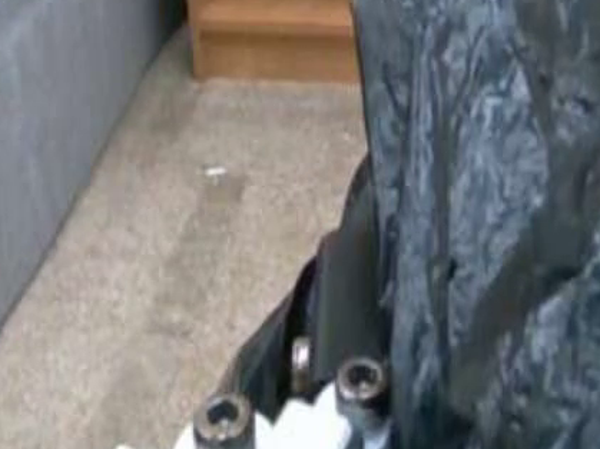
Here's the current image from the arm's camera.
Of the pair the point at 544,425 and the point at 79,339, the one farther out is the point at 79,339.
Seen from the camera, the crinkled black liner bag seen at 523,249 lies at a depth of 8.5 centimeters.
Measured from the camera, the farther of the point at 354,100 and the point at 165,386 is the point at 354,100.
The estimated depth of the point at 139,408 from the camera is 57.9 centimeters.
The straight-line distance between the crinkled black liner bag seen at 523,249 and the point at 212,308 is 58.6 centimeters.
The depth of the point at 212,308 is 65.9 centimeters.
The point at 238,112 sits 92.2 centimeters from the camera.
